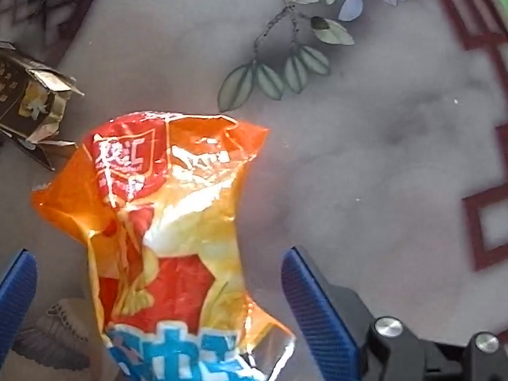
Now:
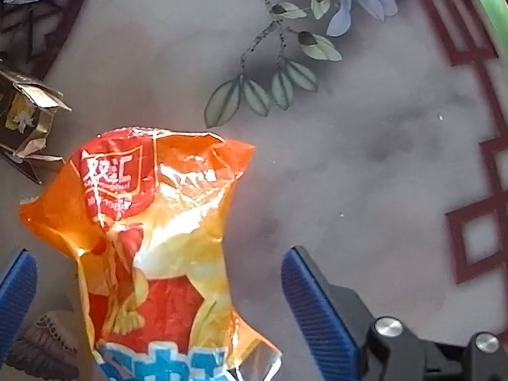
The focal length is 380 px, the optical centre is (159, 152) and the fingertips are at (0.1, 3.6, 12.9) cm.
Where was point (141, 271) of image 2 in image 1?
[151, 249]
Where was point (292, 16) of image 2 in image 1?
[304, 2]
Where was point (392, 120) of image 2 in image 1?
[407, 105]
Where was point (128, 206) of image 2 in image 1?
[140, 187]
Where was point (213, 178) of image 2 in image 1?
[226, 159]
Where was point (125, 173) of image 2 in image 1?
[137, 155]
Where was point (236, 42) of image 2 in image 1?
[249, 27]
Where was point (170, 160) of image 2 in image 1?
[183, 142]
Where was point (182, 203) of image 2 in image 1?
[194, 183]
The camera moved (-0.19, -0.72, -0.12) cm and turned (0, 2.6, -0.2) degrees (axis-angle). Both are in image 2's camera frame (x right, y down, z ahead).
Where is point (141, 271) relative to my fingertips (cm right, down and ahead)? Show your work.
In image 1: (151, 249)
Lens distortion: small
Corrected for the turn = (151, 249) rotated by (0, -2.6, 0.2) degrees = (133, 249)
Parallax in y = 249 - 271 = -22 px
Pixels from centre = 249 - 152 = 97 px
Depth = (focal length · move down - pixels from centre · move ahead) / parallax = (380 · (-0.72) - 97 · (-0.12)) / (-22) = (-273.6 - (-11.64)) / (-22) = -261.96 / (-22) = 11.9 cm
Right of the camera ≈ -0.6 cm
Down from the camera ≈ 3.9 cm
Offset = (right, down, depth) - fingertips = (-0.6, 3.9, 11.9) - (0.1, 3.6, 12.9) = (-0.7, 0.3, -1.0) cm
Would the fingertips close on that exact spot? yes
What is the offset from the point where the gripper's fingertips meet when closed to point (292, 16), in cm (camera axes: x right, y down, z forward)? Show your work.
In image 1: (304, 2)
Lens distortion: too large to triangulate
Depth ≈ 18.6 cm
Right of the camera ≈ 7.2 cm
Down from the camera ≈ -7.3 cm
Offset = (right, down, depth) - fingertips = (7.2, -7.3, 18.6) - (0.1, 3.6, 12.9) = (7.1, -10.9, 5.7) cm
Would the fingertips close on that exact spot? no
